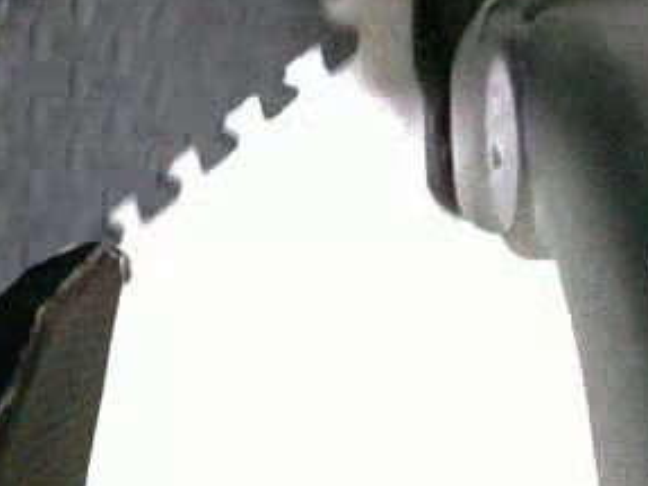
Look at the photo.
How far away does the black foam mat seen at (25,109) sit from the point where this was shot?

592 mm

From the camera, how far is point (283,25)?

578 mm

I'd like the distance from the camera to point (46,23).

574 mm

